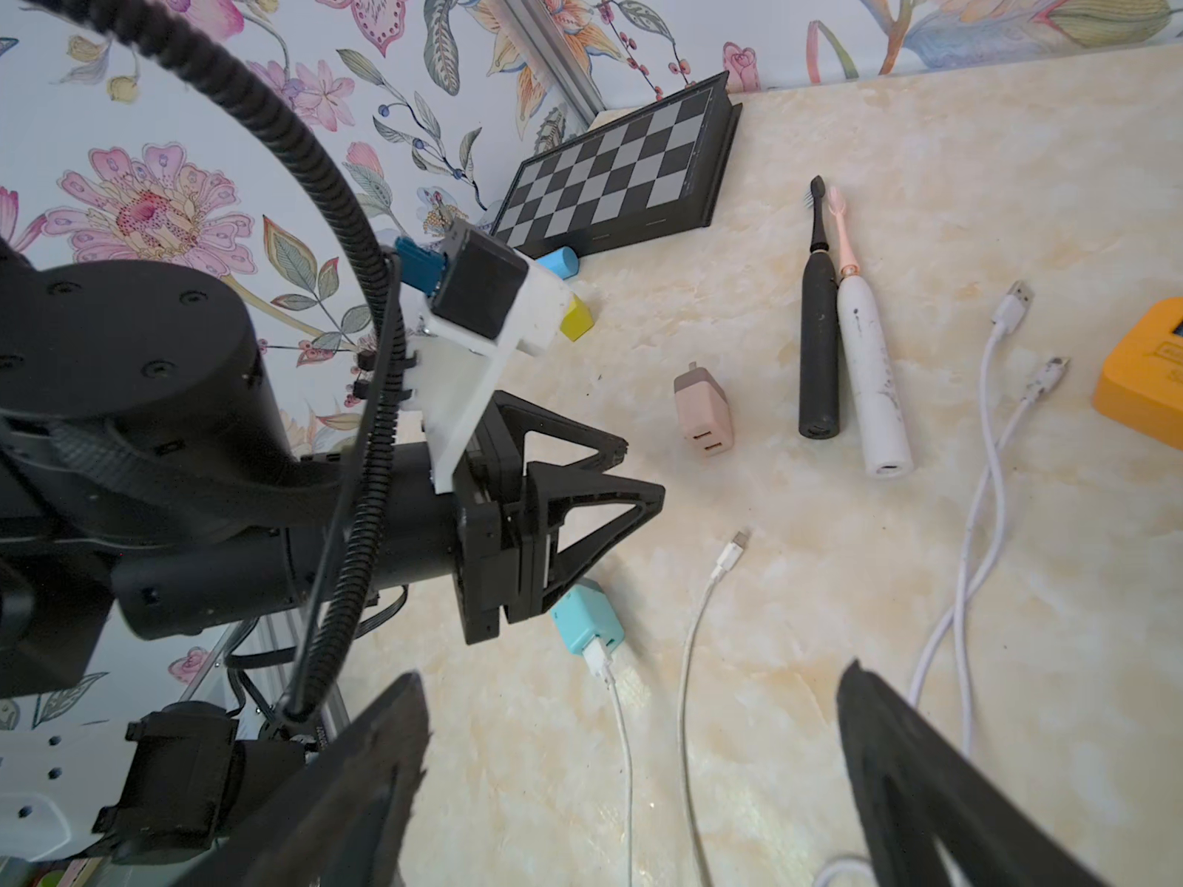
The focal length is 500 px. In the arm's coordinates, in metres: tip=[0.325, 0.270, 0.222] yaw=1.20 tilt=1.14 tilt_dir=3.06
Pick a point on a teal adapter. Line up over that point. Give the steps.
Teal adapter: pixel (588, 627)
Going straight down, the gripper lands at: (861, 757)
Gap right in the image ~ -0.143 m
Gap up in the image ~ 0.065 m
Image right, in the arm's axes = (cos(yaw), sin(yaw)) = (cos(1.20), sin(1.20)) = (0.362, 0.932)
Image up, in the arm's axes = (-sin(yaw), cos(yaw)) = (-0.932, 0.362)
Move = gap right * image right + gap up * image up = -0.143 * (0.362, 0.932) + 0.065 * (-0.932, 0.362) = (-0.112, -0.110) m
Target = tip + move = (0.325, 0.270) + (-0.112, -0.110) = (0.213, 0.160) m
Length of the move = sqrt((-0.112)**2 + (-0.110)**2) = 0.157 m
Lined up before the move (within 0.02 m)? 0.157 >= 0.02, so no
